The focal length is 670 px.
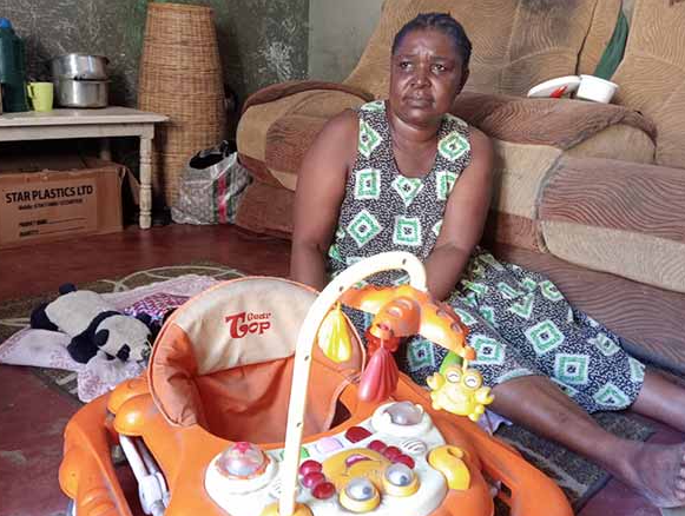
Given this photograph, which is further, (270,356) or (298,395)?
(270,356)

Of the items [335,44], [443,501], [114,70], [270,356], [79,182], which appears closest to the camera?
[443,501]

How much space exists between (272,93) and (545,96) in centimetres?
91

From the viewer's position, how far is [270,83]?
11.1ft

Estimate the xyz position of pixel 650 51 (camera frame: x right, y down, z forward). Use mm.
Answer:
(883, -593, 1934)

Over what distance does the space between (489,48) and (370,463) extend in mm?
1888

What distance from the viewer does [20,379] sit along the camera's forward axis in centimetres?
133

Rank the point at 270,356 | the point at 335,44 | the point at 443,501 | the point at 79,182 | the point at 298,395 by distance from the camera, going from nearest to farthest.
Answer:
the point at 298,395 → the point at 443,501 → the point at 270,356 → the point at 79,182 → the point at 335,44

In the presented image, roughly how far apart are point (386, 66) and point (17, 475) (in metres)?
1.92

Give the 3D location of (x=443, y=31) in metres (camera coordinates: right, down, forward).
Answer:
(0.18, -0.39, 1.17)

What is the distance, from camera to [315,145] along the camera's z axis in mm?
1313

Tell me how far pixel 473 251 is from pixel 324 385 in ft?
1.89

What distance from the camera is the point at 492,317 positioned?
1.30 metres

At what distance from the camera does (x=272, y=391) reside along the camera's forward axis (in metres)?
1.03

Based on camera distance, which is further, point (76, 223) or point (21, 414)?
point (76, 223)

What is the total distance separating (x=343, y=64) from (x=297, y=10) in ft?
1.23

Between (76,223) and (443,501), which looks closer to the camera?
(443,501)

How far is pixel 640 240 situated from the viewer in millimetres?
1327

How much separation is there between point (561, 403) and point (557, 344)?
174mm

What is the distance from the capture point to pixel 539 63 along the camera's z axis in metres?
2.18

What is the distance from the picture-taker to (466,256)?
1275mm

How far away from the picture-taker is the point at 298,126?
2.06m

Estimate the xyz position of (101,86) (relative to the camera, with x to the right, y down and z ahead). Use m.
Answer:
(-0.89, -0.64, 2.49)
